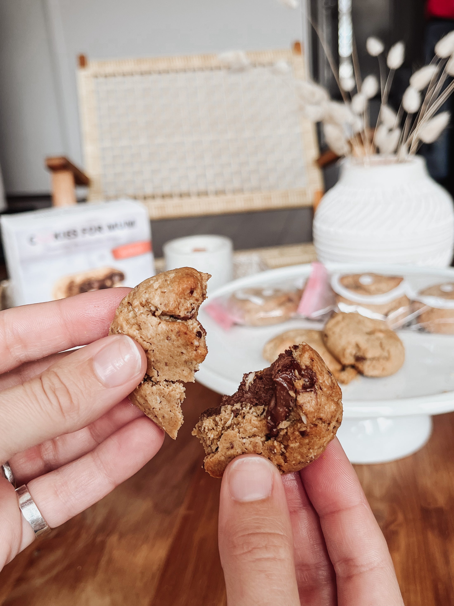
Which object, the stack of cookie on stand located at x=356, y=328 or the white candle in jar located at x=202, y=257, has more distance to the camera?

the white candle in jar

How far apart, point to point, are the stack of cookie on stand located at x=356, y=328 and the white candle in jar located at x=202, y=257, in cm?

about 21.9 cm

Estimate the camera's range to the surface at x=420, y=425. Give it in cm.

about 47.1 cm

